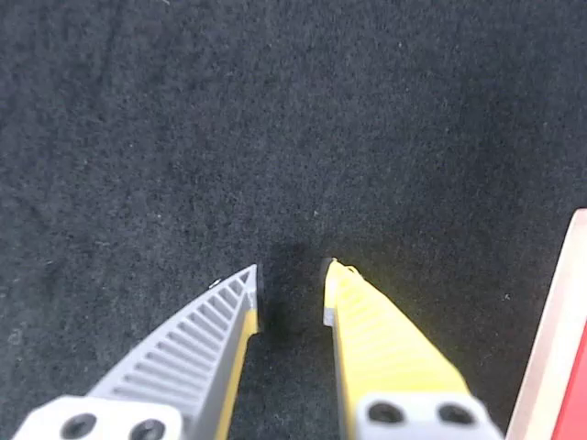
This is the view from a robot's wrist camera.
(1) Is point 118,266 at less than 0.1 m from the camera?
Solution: Nope.
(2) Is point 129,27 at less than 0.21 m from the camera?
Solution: Yep.
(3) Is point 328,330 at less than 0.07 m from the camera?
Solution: Nope.
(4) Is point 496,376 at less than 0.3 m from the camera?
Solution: Yep.
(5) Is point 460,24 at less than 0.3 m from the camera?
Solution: Yep.
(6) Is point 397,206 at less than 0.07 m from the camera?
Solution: Nope.
